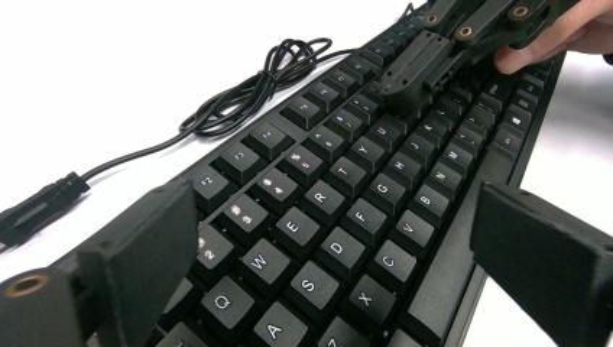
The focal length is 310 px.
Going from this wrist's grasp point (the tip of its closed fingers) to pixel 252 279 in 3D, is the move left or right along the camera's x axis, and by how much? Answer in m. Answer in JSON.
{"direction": "left", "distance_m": 0.029}

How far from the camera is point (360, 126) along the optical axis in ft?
0.553

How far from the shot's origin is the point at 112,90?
18.9 centimetres

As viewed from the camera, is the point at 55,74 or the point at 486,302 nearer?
the point at 486,302

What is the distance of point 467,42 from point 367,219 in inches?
3.97

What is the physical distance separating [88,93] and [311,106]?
133 millimetres

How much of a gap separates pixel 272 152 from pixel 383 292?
7.7 cm

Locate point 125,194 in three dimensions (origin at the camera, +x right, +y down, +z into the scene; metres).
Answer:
(-0.085, 0.010, 0.146)

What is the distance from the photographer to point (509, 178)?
0.169 meters

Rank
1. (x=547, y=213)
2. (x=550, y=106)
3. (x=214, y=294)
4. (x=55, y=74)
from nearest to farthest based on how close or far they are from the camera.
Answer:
(x=547, y=213) < (x=214, y=294) < (x=55, y=74) < (x=550, y=106)

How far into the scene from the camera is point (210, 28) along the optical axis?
24.9 cm

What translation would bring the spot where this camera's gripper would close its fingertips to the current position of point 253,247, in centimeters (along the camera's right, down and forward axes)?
(-2.9, 2.0, 0.4)

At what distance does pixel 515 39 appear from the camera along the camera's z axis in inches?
6.06

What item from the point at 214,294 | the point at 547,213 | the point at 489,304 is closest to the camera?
the point at 547,213

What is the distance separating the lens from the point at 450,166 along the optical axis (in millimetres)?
161

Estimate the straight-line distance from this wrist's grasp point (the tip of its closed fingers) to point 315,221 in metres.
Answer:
0.025

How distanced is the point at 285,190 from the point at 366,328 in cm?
6.1

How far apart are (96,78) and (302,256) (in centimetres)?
17.3

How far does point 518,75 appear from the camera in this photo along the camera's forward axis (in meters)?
0.233

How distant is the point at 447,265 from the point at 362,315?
0.044 meters

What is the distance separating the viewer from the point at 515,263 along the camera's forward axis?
0.247 feet

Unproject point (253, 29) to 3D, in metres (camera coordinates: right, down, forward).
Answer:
(-0.043, -0.118, 0.256)

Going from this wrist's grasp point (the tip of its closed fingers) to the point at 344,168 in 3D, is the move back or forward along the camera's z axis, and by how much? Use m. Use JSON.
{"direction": "forward", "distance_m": 0.034}

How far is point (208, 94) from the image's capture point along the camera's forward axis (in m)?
0.198

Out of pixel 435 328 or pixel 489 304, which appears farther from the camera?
pixel 489 304

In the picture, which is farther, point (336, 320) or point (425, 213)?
point (425, 213)

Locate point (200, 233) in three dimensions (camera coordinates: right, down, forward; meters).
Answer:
(-0.040, 0.022, 0.117)
